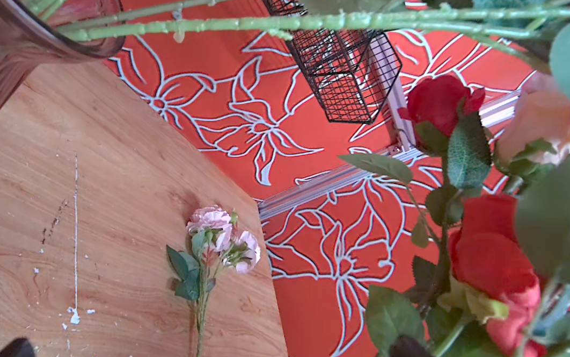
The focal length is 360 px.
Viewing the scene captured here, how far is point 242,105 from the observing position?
0.709 metres

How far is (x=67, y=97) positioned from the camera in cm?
41.1

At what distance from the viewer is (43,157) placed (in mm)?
347

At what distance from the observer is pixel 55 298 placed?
12.20 inches

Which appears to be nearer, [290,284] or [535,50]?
[535,50]

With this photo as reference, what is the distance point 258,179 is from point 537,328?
72.5 centimetres

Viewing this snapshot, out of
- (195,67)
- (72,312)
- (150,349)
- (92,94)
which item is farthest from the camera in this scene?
(195,67)

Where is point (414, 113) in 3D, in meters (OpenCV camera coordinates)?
(0.098, -0.050, 0.312)

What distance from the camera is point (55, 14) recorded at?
0.162m

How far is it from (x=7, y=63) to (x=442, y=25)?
19.1 centimetres

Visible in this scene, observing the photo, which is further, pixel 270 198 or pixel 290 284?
pixel 270 198

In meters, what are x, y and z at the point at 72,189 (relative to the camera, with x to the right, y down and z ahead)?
(-0.242, 0.012, 0.373)

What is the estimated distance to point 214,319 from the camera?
569 mm

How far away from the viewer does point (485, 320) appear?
0.235 m

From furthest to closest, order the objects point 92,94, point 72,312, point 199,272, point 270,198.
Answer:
point 270,198
point 199,272
point 92,94
point 72,312

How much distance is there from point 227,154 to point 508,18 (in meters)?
0.693

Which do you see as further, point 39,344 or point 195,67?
point 195,67

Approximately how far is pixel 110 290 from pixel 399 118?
2.148ft

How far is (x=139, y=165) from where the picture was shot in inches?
20.37

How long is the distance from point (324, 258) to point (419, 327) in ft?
2.197

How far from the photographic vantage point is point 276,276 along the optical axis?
3.108 ft

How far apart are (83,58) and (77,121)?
326mm

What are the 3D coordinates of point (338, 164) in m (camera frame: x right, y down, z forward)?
(0.124, -0.038, 0.954)
